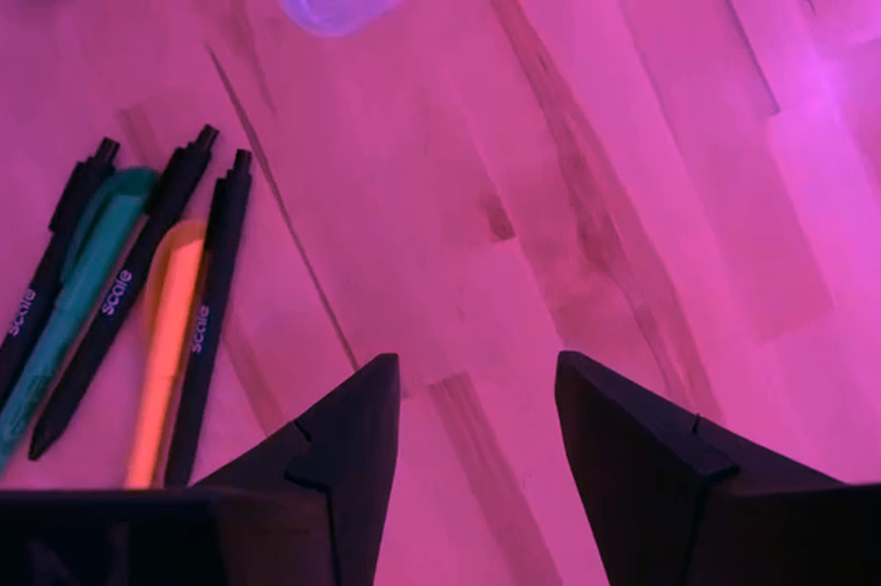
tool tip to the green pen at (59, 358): 0.181 meters
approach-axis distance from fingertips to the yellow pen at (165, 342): 0.089 meters
